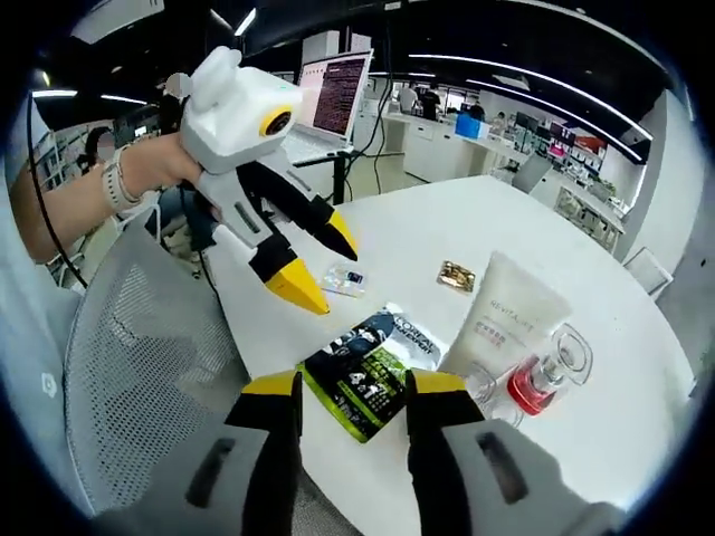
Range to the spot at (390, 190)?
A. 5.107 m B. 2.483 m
B
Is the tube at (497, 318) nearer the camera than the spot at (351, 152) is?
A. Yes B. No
A
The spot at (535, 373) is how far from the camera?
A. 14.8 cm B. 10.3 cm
B
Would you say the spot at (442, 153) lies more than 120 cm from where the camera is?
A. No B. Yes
B
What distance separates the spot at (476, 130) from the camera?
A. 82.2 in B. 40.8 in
A
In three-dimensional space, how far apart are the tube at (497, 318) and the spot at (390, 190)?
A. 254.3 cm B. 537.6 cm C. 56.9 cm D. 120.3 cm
A
